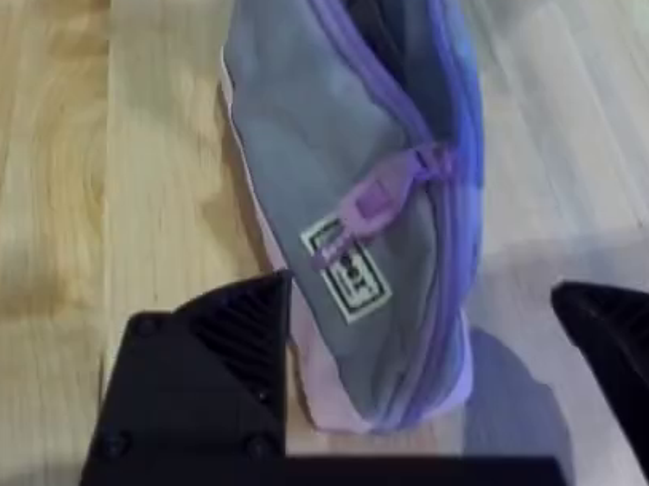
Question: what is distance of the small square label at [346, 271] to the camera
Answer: 20.9 cm

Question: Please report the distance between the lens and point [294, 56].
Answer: 23.6 cm

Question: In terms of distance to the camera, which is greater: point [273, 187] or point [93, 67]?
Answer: Point [93, 67]

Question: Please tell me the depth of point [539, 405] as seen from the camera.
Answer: 25.9 cm

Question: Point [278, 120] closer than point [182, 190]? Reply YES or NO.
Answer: YES

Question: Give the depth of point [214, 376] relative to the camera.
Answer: 13.5 cm

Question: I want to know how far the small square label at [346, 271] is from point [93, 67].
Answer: 19.5 cm

